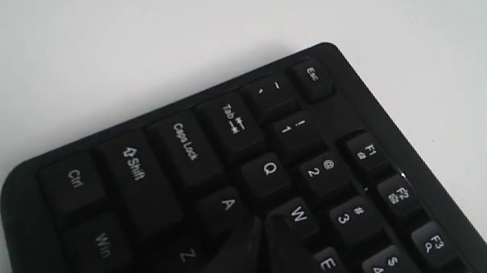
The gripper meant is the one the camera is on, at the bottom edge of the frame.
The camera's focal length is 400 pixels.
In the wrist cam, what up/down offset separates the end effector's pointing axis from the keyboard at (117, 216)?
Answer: Up 1.0 centimetres.
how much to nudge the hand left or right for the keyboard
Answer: Left 4.7 centimetres.
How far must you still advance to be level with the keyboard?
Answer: 1.3 centimetres.
